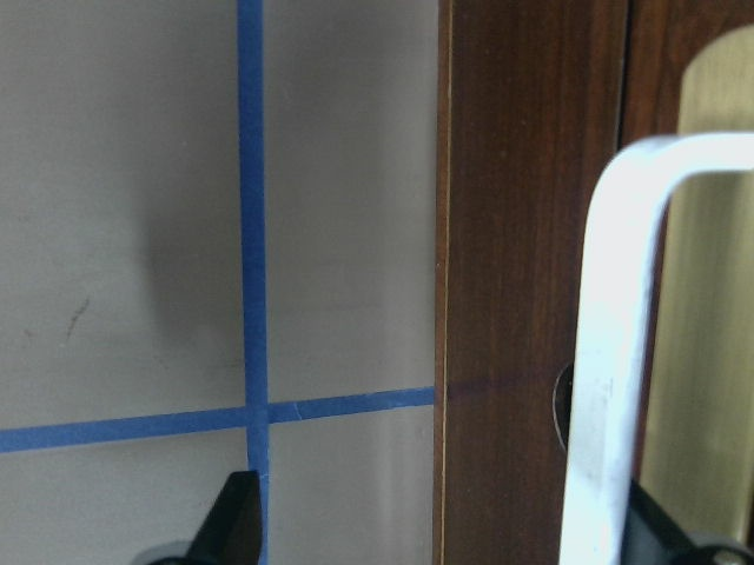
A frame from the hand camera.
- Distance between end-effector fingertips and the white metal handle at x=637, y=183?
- 10.0 centimetres
